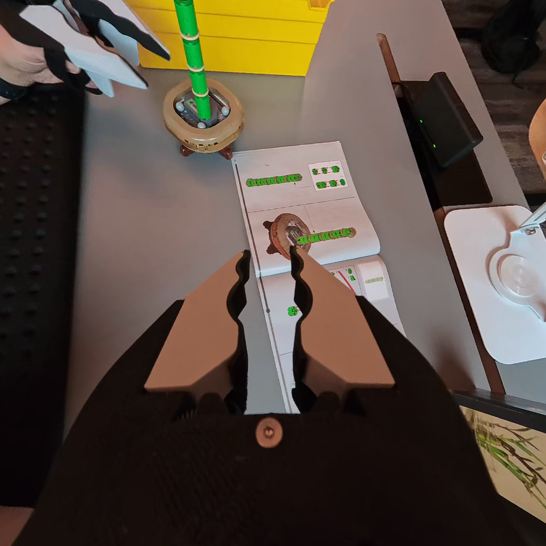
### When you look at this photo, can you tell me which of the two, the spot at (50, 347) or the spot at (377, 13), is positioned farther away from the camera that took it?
spot at (377, 13)

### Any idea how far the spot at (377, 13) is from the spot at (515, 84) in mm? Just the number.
1955

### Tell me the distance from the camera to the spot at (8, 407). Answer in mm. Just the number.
218

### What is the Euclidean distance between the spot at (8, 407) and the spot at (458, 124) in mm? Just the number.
637

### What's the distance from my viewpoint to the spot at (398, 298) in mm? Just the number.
314

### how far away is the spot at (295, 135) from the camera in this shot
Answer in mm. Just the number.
363

